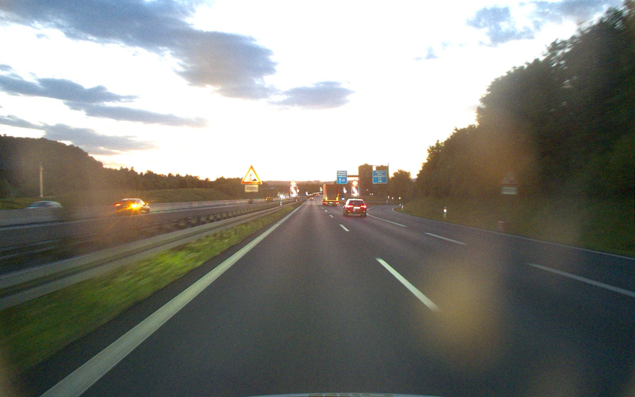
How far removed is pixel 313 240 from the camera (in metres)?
19.3

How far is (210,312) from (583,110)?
109 ft

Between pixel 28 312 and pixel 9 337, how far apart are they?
0.29 metres

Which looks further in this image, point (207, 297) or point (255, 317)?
point (207, 297)

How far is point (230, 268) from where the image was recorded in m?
11.5

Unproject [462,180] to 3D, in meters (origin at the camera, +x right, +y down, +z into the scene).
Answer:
(15.42, -1.59, 58.82)

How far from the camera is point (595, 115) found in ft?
112

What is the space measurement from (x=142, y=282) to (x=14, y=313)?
350 cm

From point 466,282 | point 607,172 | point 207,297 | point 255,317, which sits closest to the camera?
point 255,317

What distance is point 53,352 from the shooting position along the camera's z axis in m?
5.26

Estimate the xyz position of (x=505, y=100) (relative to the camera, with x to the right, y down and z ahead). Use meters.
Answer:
(16.32, -8.07, 47.57)

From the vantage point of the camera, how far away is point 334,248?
16.4 m

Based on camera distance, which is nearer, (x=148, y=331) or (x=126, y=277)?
(x=148, y=331)

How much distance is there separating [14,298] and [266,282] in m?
4.74

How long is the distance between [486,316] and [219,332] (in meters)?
3.43

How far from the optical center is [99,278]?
8.41 m

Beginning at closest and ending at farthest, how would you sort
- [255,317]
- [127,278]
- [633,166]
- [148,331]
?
1. [148,331]
2. [255,317]
3. [127,278]
4. [633,166]

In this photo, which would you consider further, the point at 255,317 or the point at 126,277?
the point at 126,277

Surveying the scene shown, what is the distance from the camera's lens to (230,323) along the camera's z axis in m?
6.42

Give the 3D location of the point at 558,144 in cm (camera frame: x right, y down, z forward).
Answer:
(1548, -317, 3507)

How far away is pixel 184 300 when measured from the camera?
7801 millimetres

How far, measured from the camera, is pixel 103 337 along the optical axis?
5.72 metres

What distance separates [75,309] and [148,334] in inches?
79.2
